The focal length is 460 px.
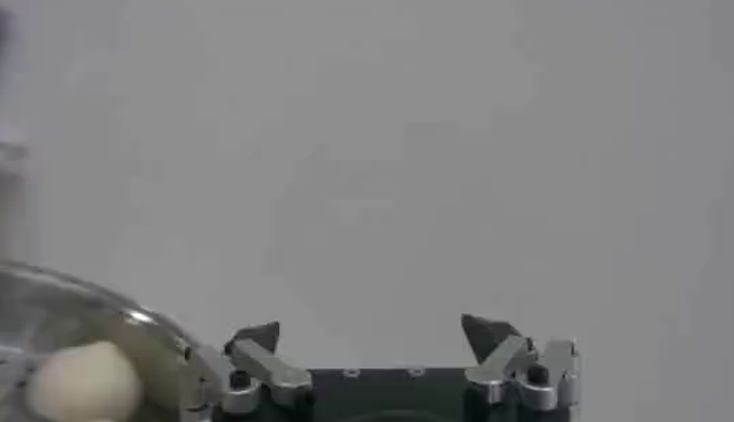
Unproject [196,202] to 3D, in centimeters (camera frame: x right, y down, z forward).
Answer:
(-19.2, -1.0, 50.5)

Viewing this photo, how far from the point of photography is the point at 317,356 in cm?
48.6

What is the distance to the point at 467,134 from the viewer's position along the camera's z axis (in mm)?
488

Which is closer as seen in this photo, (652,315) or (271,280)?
(652,315)

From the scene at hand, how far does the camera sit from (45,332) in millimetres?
387

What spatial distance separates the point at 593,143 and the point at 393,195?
0.668 ft

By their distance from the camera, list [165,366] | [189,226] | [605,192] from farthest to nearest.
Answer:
[189,226], [605,192], [165,366]

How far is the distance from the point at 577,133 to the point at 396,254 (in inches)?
8.55

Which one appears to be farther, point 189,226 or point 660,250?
point 189,226

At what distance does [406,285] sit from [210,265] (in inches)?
8.62

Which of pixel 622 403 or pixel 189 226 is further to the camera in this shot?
pixel 189 226

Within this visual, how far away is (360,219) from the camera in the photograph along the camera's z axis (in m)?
0.50

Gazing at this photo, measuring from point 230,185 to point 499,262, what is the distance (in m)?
0.30

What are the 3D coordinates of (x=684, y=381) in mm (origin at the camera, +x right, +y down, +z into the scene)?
(274, 147, 391)

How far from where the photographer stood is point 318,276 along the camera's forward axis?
49.7 cm

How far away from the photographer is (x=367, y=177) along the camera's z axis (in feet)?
1.63

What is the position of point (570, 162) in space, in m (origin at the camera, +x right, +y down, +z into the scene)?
(0.200, -0.048, 0.451)

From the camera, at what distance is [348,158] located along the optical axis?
49.7 cm

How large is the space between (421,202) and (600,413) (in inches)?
10.14

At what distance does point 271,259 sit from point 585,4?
1.399 feet

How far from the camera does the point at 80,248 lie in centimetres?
50.8

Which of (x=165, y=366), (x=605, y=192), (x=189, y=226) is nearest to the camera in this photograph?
(x=165, y=366)

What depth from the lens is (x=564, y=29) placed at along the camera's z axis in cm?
48.0
